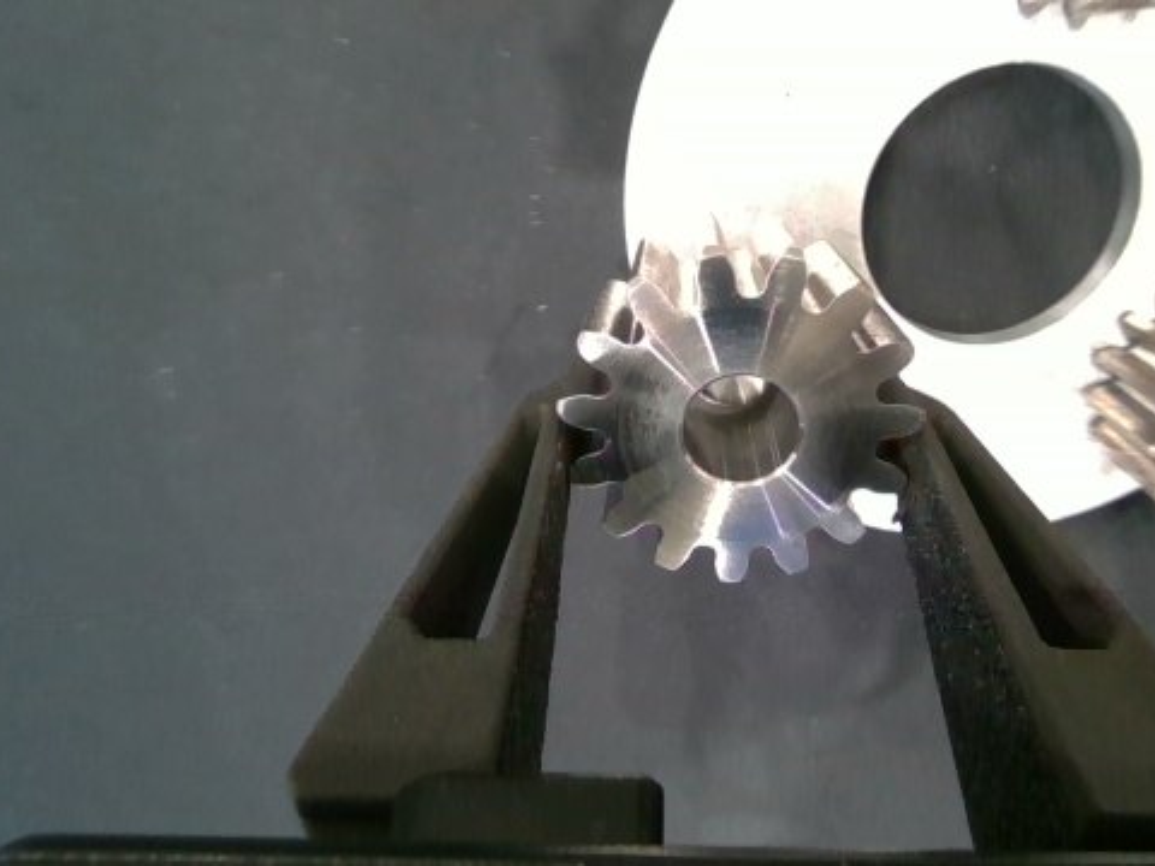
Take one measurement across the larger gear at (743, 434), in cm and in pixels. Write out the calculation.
Real size ≈ 4.3 cm
Endpoints: (715, 246), (760, 548)
Size in the image = √((760 - 715)² + (548 - 246)²) = 305 px
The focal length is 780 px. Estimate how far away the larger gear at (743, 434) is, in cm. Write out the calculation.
Distance = focal length × real size / size in the image = 780 × 4.3 / 305 = 11.0 cm
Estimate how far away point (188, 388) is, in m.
0.171
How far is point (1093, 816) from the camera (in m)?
0.064
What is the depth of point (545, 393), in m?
0.114
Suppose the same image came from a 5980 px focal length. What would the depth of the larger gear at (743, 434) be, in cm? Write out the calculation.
Distance = focal length × real size / size in the image = 5980 × 4.3 / 305 = 84.3 cm
